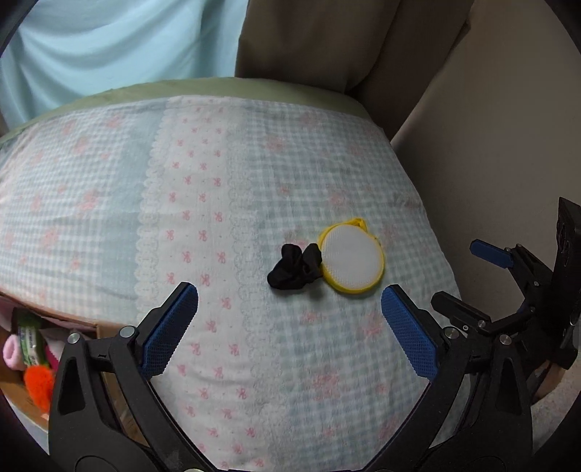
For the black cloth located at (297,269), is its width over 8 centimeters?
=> no
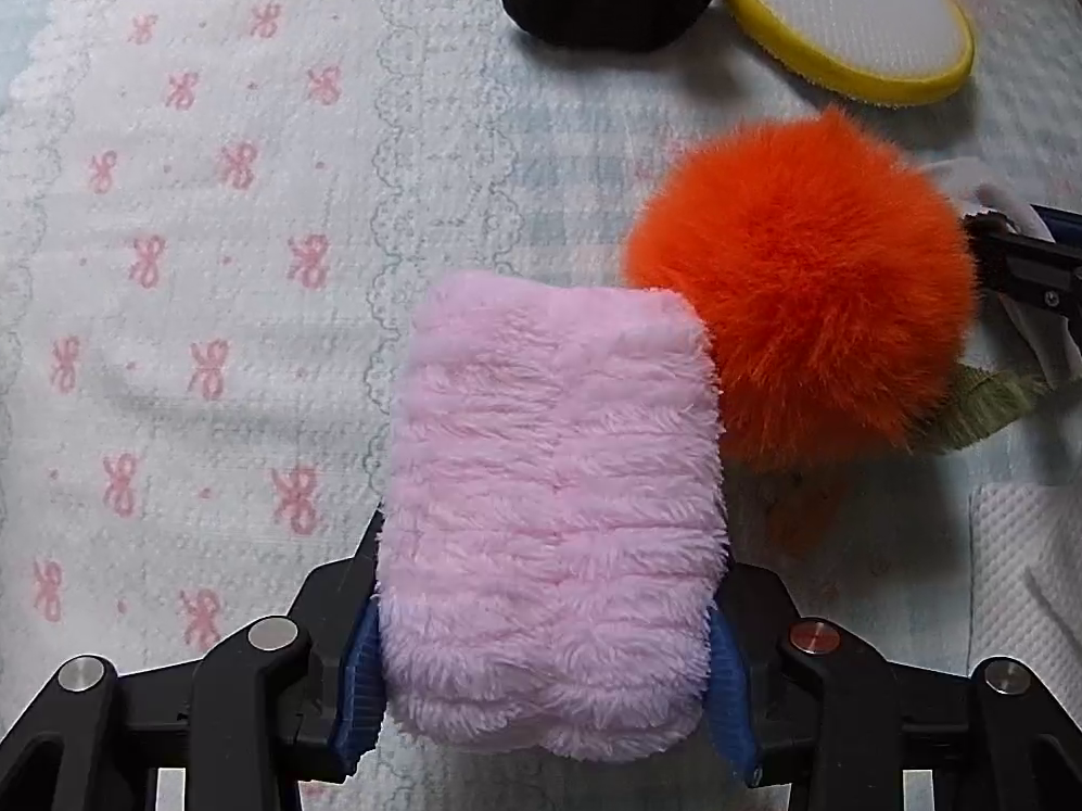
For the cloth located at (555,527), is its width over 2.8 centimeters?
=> yes
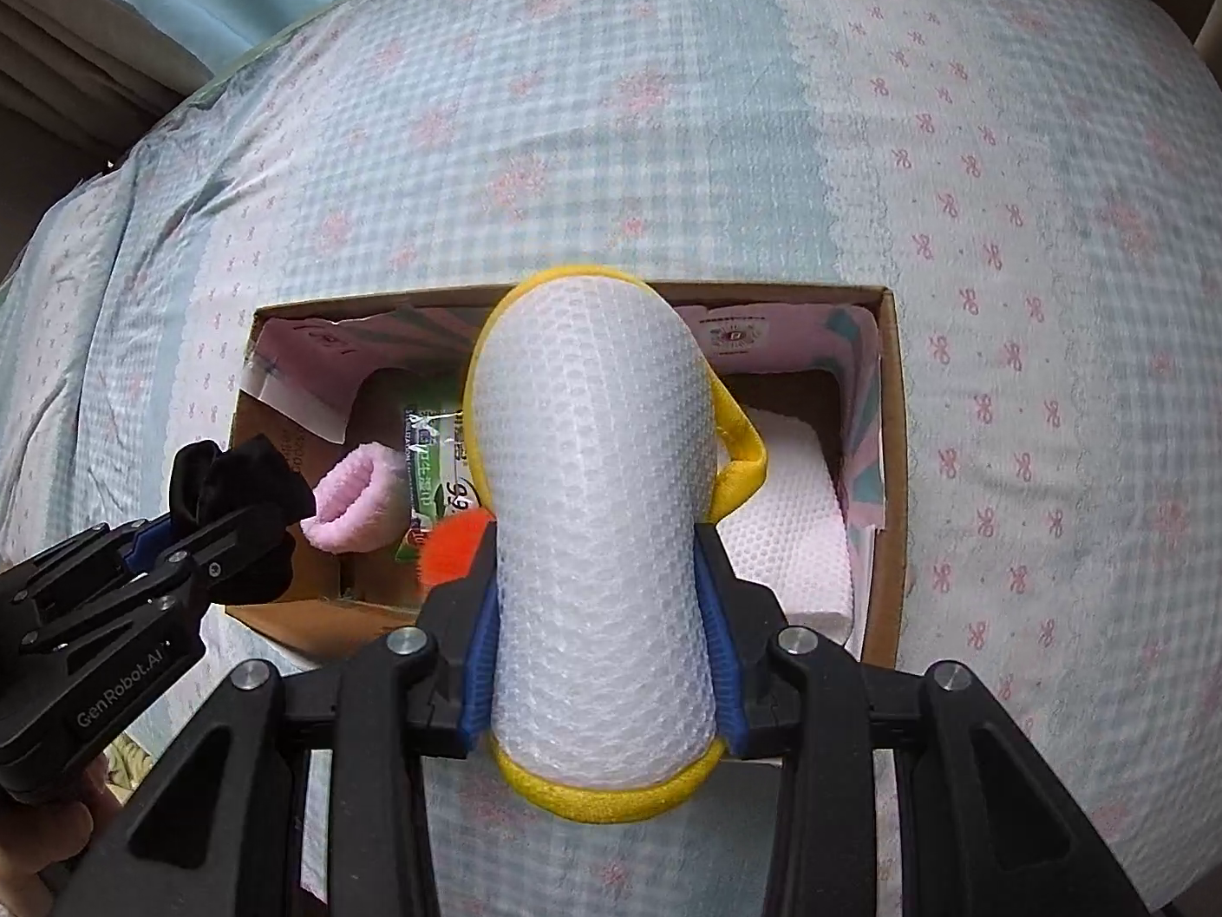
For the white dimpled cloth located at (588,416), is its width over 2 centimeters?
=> yes
